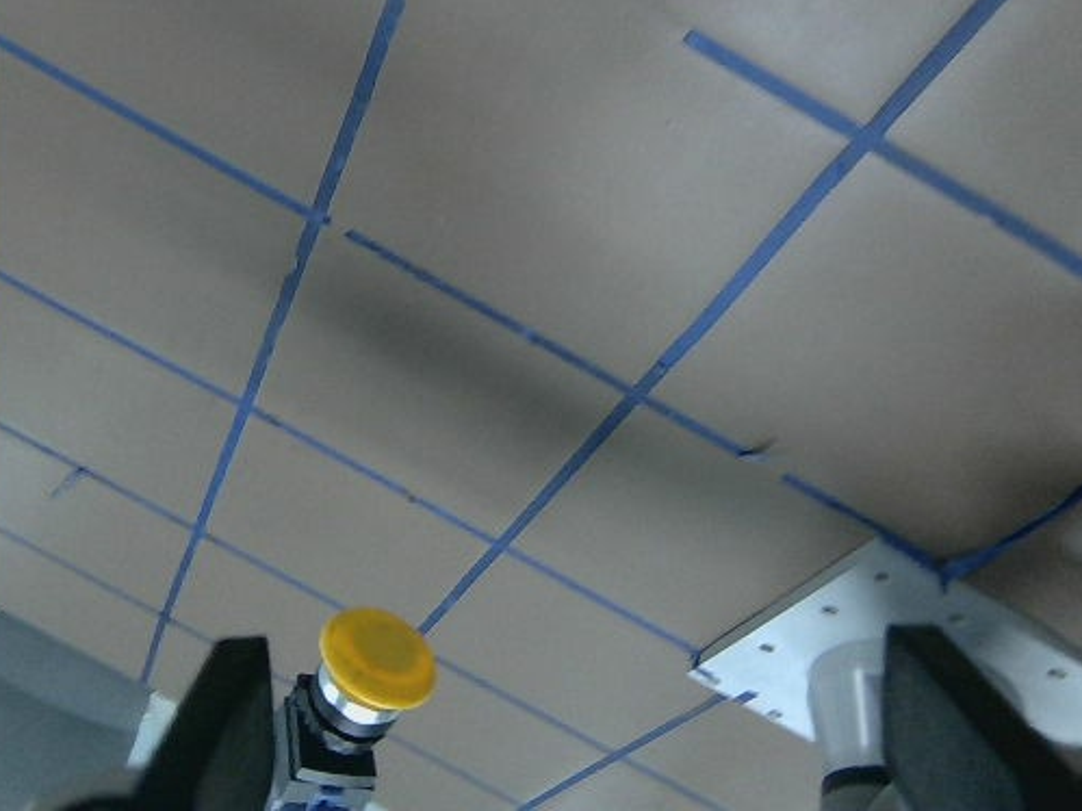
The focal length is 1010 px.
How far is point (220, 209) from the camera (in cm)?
67.8
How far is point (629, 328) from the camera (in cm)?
62.9
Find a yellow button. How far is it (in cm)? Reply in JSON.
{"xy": [378, 660], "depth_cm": 44.9}
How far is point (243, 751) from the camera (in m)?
0.13
